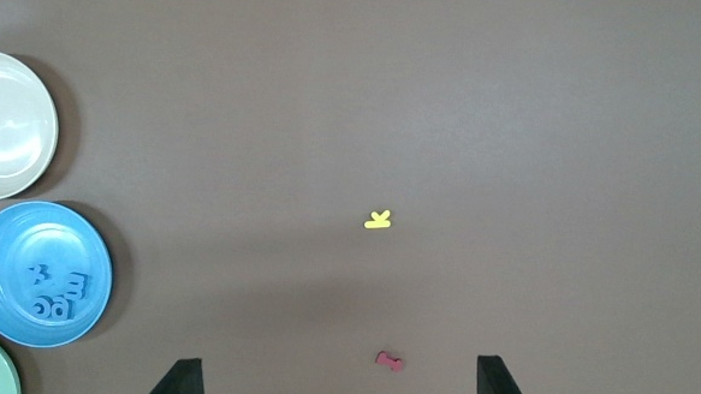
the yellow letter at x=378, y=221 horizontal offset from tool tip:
25 millimeters to the right
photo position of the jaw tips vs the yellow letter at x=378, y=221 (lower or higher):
lower
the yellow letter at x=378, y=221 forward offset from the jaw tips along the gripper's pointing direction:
445 millimeters
